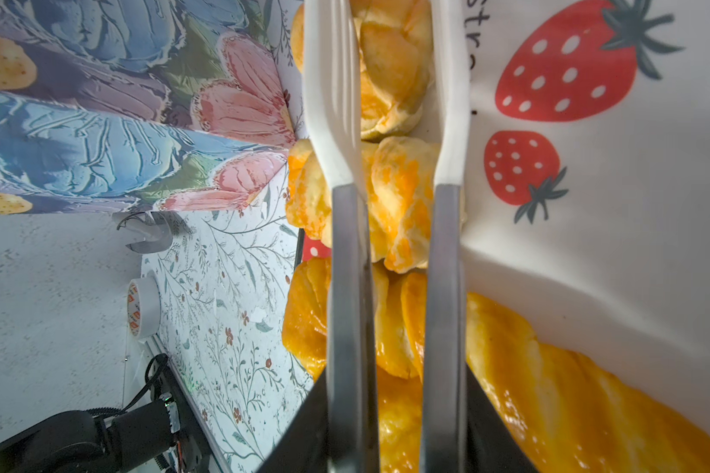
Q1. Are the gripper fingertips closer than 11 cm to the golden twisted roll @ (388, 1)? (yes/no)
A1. no

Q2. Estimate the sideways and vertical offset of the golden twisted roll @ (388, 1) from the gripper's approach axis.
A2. left by 0.3 cm, up by 10.7 cm

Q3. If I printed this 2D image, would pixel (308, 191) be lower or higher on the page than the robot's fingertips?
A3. higher

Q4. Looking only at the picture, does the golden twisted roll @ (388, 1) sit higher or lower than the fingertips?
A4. higher

